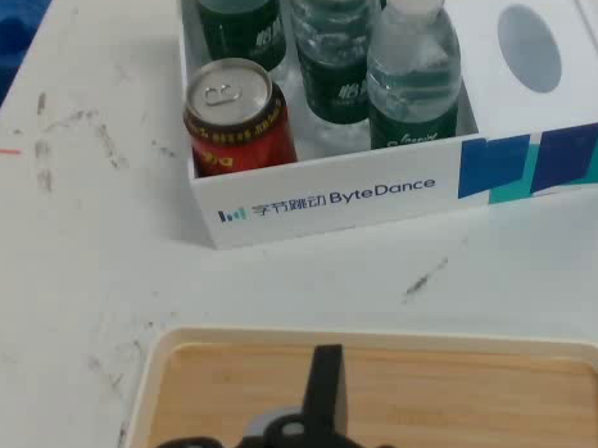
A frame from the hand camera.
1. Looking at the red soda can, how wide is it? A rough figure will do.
6 cm
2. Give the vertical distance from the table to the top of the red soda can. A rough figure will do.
12 cm
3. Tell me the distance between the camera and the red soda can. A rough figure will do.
47 cm
